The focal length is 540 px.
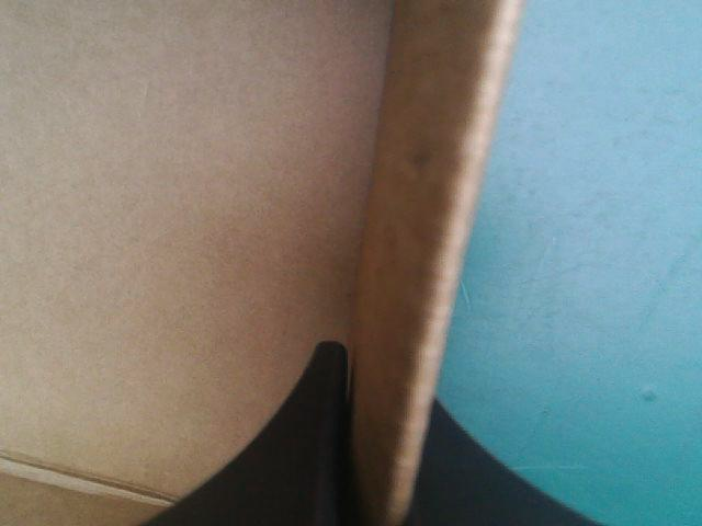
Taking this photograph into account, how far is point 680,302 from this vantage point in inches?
7.56

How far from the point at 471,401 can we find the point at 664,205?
97mm

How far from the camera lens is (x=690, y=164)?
0.603ft

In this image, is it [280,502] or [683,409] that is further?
[683,409]

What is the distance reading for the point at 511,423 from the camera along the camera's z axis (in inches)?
8.05

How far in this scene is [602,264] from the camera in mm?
192

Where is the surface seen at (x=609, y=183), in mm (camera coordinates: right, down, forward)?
(89, -19, 187)

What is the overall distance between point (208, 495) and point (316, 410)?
0.026 meters

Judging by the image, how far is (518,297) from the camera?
0.196 m

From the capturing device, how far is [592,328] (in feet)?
0.643

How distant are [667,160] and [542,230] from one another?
46mm

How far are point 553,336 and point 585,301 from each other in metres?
0.017

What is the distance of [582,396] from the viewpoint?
20.1 centimetres

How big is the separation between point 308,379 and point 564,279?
12.7 cm

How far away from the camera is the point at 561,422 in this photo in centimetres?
20.3

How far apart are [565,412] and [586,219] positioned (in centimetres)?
7.2

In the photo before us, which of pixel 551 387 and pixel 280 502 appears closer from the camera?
pixel 280 502

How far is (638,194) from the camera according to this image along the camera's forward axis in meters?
0.187

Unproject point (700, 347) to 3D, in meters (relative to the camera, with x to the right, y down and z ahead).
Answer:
(0.124, 0.039, 0.194)

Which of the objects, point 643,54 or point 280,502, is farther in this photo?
point 643,54

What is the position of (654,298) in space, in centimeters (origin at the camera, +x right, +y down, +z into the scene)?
(10.7, 2.2, 19.2)
